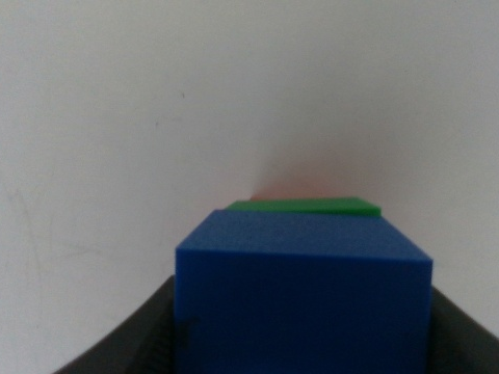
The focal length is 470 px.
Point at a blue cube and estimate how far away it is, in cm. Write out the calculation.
Pixel: (301, 301)
Edge pixels: (175, 286), (430, 286)
Span in pixels = 430 - 175 = 255 px
True span ≈ 5.2 cm
Distance from the camera = focal length × true span / span in pixels = 470 × 5.2 / 255 = 9.6 cm
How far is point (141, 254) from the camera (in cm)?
24.0
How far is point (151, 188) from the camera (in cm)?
24.1
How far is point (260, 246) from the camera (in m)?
0.103
